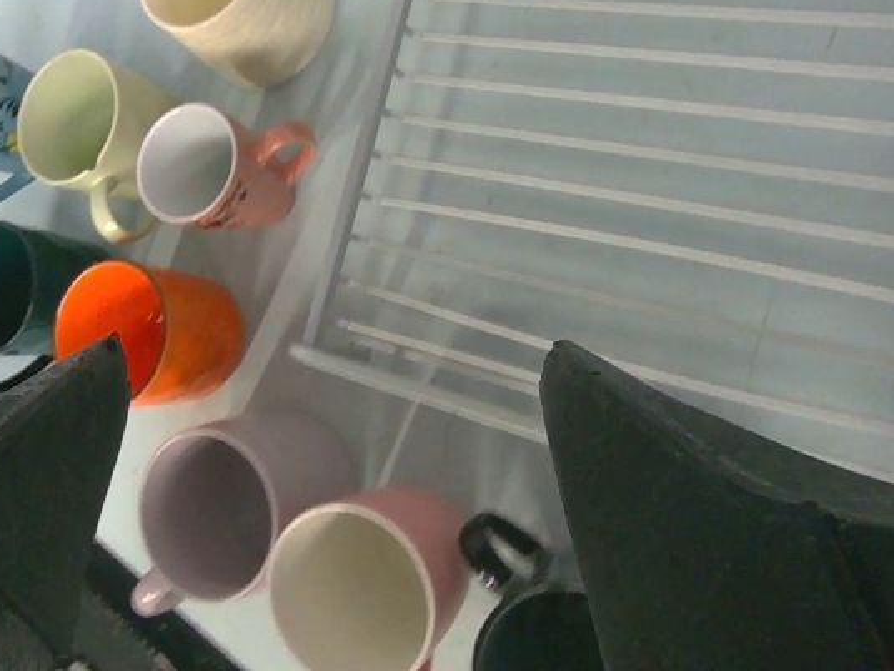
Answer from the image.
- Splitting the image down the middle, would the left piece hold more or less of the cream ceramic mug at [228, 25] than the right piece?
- More
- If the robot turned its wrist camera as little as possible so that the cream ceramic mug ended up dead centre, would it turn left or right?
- Left
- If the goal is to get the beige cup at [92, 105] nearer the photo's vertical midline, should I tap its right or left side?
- Left
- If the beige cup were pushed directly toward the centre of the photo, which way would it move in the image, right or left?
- Right
